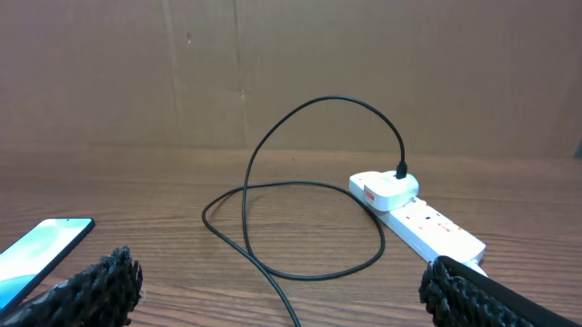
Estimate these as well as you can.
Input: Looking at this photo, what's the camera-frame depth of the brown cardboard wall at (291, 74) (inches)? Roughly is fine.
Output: 23 inches
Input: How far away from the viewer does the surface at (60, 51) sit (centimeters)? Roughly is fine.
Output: 62 centimeters
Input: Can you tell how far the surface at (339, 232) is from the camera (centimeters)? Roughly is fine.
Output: 39 centimeters
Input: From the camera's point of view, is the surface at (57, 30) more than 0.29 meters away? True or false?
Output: true
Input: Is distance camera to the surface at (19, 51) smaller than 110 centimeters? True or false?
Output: true
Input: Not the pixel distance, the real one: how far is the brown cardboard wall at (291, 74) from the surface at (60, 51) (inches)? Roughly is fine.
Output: 19 inches
